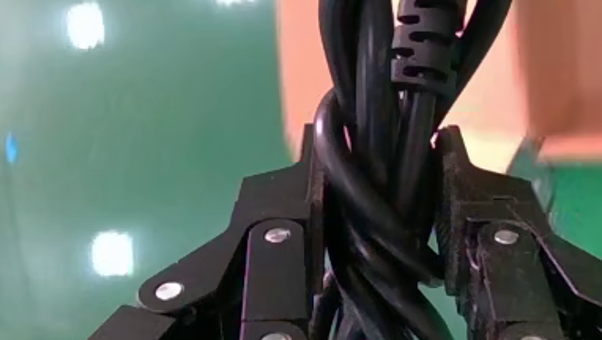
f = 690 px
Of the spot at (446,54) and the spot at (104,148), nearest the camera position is the spot at (446,54).
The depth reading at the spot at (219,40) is 549 mm.
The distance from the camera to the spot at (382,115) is 145 mm.
